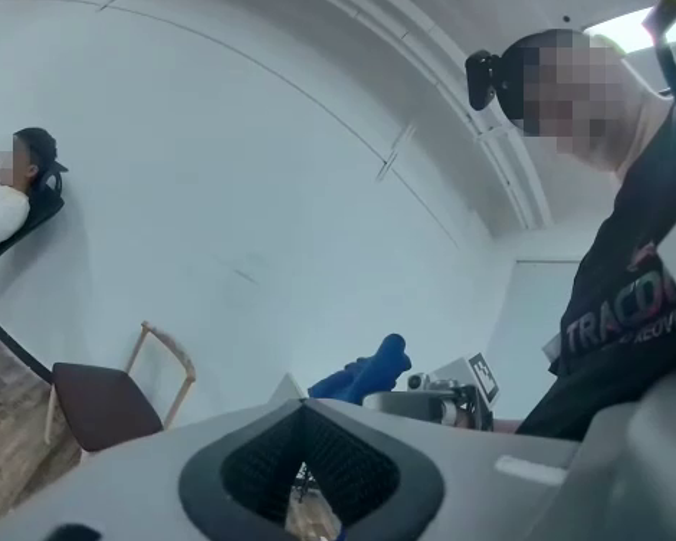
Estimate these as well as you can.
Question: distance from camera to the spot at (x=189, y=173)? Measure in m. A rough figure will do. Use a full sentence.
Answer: From the viewpoint of this photo, the spot at (x=189, y=173) is 0.85 m away.

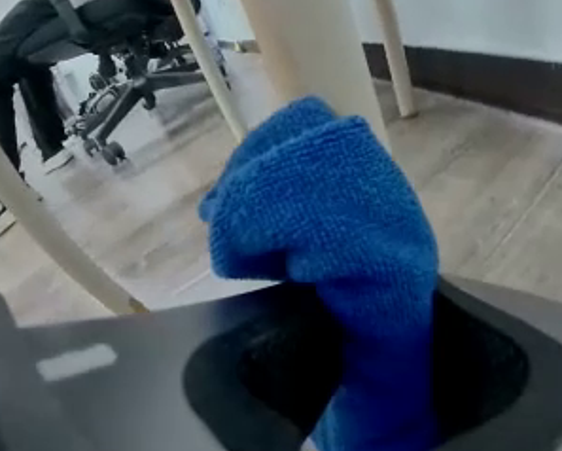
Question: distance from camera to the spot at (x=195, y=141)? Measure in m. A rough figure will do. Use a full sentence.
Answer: From the viewpoint of this photo, the spot at (x=195, y=141) is 0.71 m away.

